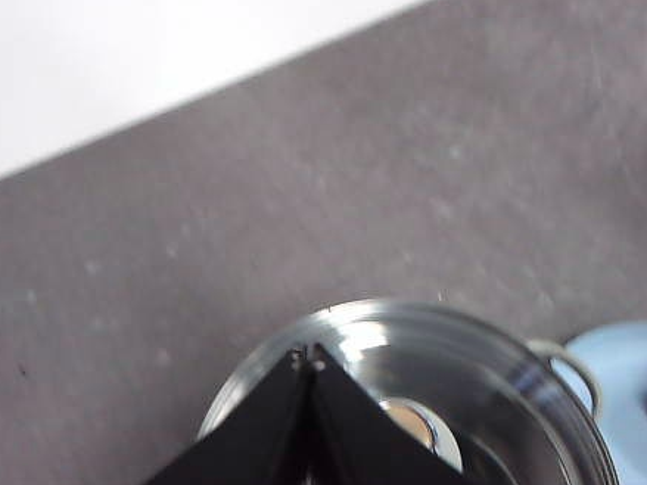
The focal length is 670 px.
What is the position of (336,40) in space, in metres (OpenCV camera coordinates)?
(0.018, -0.278, 0.916)

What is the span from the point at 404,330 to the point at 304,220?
252 millimetres

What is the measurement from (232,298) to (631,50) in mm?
590

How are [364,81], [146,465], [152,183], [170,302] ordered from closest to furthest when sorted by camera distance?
[146,465], [170,302], [152,183], [364,81]

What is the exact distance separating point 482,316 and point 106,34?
50.4 cm

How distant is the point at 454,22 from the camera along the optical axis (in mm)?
918

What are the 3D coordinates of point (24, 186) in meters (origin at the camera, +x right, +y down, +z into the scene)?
(-0.352, -0.066, 0.782)

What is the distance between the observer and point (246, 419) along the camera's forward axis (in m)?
0.098

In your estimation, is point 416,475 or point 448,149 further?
point 448,149

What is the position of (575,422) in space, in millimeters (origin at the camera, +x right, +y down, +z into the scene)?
(154, 110, 418)

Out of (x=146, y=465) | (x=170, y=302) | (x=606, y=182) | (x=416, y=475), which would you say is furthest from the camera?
(x=606, y=182)

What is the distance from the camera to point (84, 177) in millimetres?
782

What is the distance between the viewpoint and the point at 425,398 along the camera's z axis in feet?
1.614

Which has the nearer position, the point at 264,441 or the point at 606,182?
the point at 264,441

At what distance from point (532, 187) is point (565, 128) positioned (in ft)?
0.342

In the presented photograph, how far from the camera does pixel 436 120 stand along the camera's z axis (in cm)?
79.6

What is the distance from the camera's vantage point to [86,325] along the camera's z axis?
64.8cm

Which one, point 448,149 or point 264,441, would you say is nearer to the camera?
point 264,441

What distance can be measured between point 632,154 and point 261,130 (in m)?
0.419

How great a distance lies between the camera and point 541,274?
25.39 inches

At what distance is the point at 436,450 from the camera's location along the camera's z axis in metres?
0.344

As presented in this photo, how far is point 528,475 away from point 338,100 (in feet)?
1.714

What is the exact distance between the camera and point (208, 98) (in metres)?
0.859
